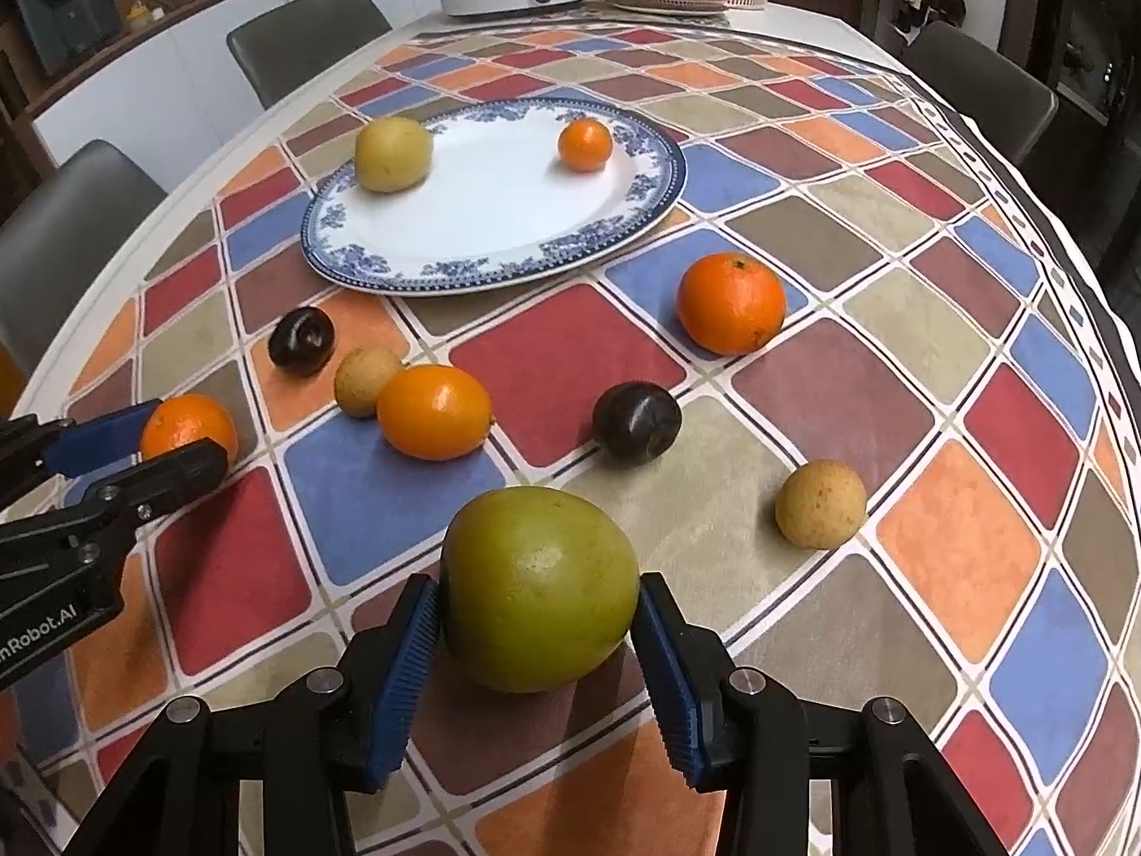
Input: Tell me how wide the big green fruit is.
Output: 4.3 cm
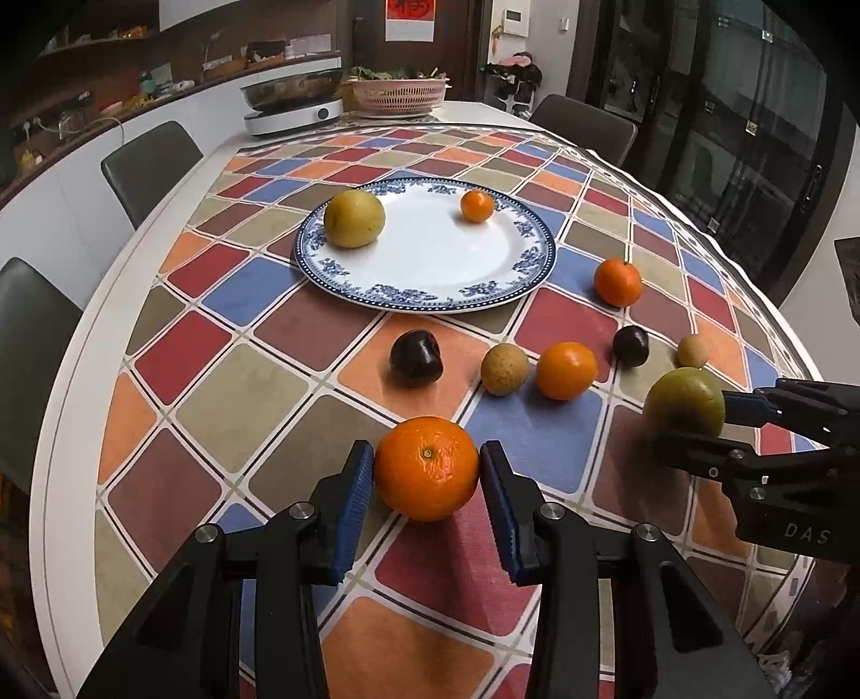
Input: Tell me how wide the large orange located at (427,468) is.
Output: 3.7 cm
